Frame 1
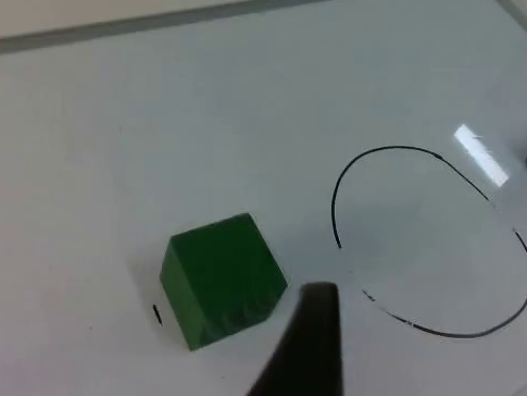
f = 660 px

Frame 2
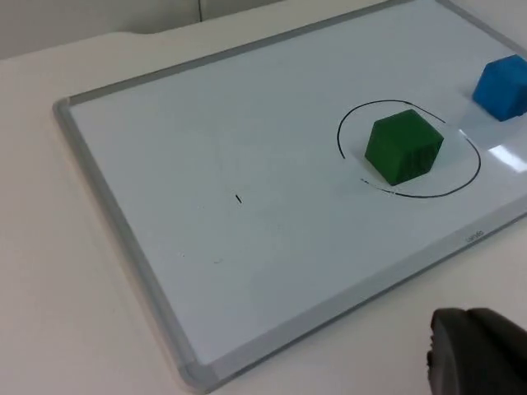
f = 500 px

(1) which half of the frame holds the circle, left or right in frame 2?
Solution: Right.
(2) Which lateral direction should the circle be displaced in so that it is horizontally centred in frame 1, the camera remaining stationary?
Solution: Left.
